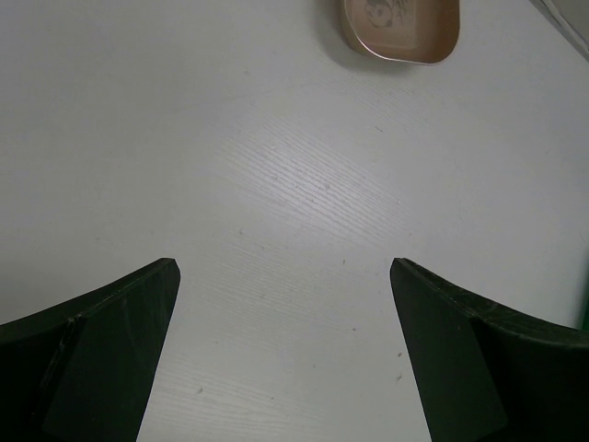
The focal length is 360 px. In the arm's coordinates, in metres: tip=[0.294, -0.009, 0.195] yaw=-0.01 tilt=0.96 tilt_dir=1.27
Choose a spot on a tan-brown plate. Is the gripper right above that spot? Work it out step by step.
Tan-brown plate: pixel (416, 31)
Going straight down, the gripper lands at: (211, 246)
Gap right in the image ≈ 0.221 m
Gap up in the image ≈ 0.233 m
Image right, in the arm's axes = (cos(yaw), sin(yaw)) = (cos(-0.01), sin(-0.01)) = (1.000, -0.010)
Image up, in the arm's axes = (-sin(yaw), cos(yaw)) = (0.010, 1.000)
Move = gap right × image right + gap up × image up = 0.221 × (1.000, -0.010) + 0.233 × (0.010, 1.000) = (0.223, 0.231) m
New position = tip + move = (0.294, -0.009) + (0.223, 0.231) = (0.517, 0.222) m
Distance to move = √(0.223² + 0.231²) = 0.321 m
Lined up (within 0.02 m)? 0.321 ≥ 0.02, so no
